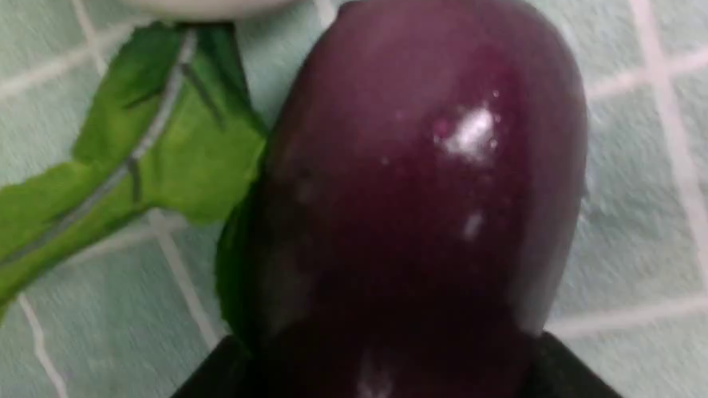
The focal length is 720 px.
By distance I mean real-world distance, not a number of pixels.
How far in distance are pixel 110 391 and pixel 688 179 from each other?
0.428ft

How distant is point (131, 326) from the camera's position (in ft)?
0.529

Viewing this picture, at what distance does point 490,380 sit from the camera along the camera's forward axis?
3.67 inches

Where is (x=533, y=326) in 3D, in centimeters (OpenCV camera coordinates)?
(2.4, 1.7, 9.8)

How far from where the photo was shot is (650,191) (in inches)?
4.60

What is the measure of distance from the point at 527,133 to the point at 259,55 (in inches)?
2.46

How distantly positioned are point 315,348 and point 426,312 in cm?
1.5

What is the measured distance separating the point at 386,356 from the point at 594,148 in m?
0.054

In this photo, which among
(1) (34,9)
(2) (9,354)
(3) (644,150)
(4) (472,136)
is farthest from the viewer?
(2) (9,354)

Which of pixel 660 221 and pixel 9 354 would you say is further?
pixel 9 354

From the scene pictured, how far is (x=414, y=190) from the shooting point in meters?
0.086

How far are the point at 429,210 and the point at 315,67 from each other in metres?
0.027

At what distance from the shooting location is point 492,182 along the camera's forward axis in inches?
3.42

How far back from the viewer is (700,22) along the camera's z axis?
0.355ft

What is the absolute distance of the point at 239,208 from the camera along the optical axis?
0.338ft

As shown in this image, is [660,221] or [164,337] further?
[164,337]

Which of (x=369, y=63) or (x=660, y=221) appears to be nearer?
(x=369, y=63)

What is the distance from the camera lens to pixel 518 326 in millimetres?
94

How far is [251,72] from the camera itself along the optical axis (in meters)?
0.135

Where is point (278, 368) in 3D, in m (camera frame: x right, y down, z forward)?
(-0.010, 0.022, 0.096)

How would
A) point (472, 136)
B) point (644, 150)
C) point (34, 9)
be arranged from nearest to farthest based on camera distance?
point (472, 136), point (644, 150), point (34, 9)

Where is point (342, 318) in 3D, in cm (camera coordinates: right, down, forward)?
(-0.1, 1.5, 8.9)
